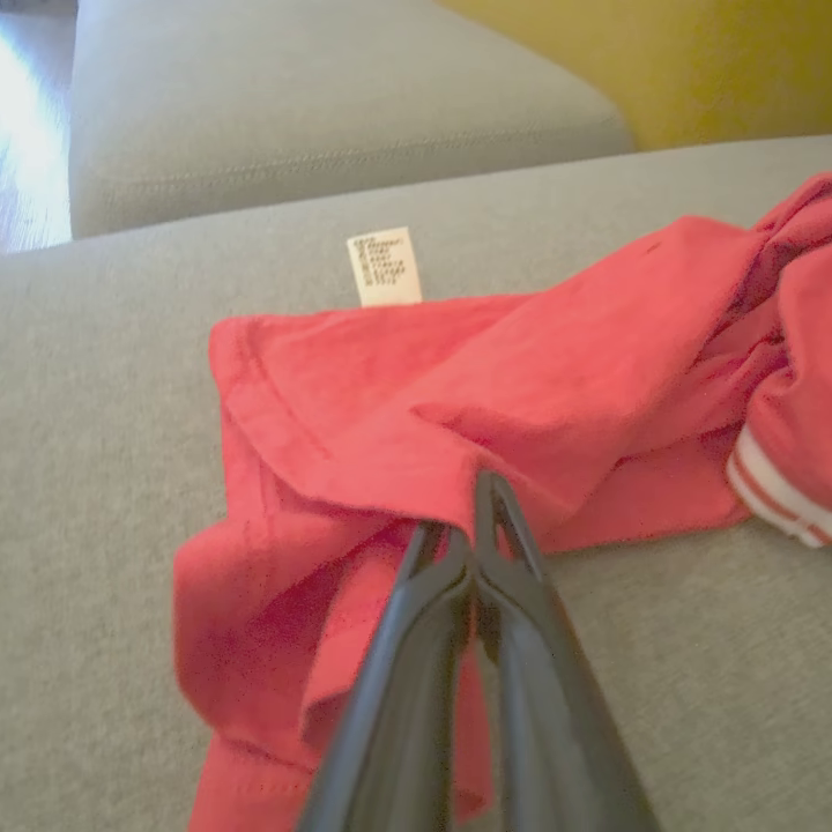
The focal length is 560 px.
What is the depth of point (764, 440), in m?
0.159
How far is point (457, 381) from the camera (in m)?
0.158
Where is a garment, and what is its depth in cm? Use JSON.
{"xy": [608, 381], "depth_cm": 15.4}
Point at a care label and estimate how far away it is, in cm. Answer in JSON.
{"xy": [386, 267], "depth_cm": 22.9}
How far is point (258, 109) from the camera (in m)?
0.490
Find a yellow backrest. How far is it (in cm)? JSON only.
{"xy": [690, 57], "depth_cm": 56.9}
